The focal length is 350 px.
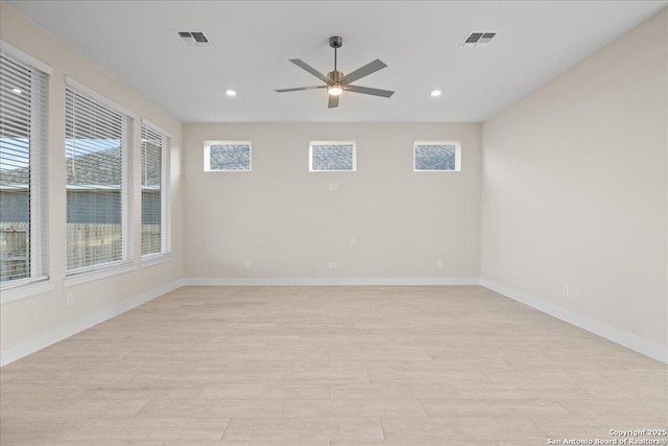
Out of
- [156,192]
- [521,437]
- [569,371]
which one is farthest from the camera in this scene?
[156,192]

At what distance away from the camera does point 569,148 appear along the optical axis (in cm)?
414

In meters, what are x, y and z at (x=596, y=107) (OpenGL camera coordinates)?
(2.82, 1.24, -3.71)

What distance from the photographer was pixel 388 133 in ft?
21.1

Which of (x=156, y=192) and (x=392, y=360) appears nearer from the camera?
(x=392, y=360)

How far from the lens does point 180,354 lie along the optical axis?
305 cm

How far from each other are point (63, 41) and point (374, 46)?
123 inches

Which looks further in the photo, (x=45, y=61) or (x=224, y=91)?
(x=224, y=91)

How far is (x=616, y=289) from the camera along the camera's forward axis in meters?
3.44

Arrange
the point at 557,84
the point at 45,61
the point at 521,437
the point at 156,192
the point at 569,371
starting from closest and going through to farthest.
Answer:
1. the point at 521,437
2. the point at 569,371
3. the point at 45,61
4. the point at 557,84
5. the point at 156,192

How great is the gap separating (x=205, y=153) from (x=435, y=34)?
463 centimetres

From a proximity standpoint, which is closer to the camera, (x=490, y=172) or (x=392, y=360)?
(x=392, y=360)

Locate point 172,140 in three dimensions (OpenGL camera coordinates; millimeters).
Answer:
(-2806, 1435, -6020)

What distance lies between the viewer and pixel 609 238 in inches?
139

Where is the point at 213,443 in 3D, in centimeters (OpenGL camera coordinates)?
(-63, -116, -182)

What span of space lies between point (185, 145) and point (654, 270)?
6.80 meters

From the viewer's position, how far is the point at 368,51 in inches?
144

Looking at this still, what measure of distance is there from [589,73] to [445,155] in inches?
111

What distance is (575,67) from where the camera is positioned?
13.1ft

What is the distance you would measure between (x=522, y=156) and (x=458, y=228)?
1.78m

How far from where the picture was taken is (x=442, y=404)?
7.26 ft

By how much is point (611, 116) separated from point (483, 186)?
9.38ft

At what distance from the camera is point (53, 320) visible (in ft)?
10.9
